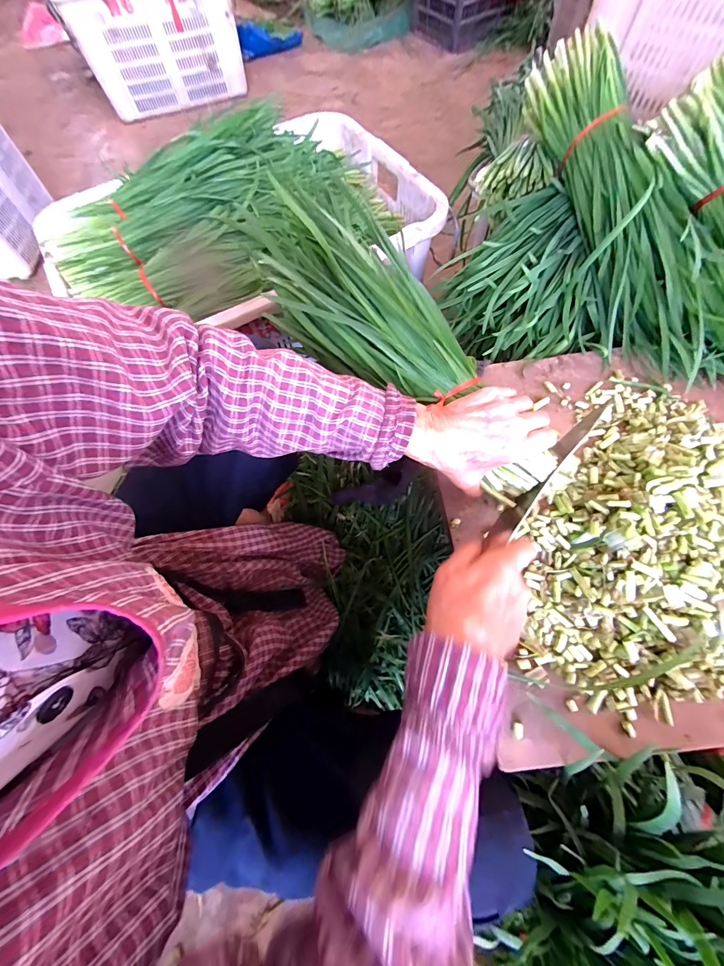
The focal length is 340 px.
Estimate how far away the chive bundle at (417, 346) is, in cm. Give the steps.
Edge pixels: (270, 177), (508, 504)
Real span ≈ 42.0 cm
Span in the image = √((508 - 270)² + (504 - 177)²) = 404 px
Distance = focal length · real span / span in the image = 340 · 42.0 / 404 = 35.3 cm
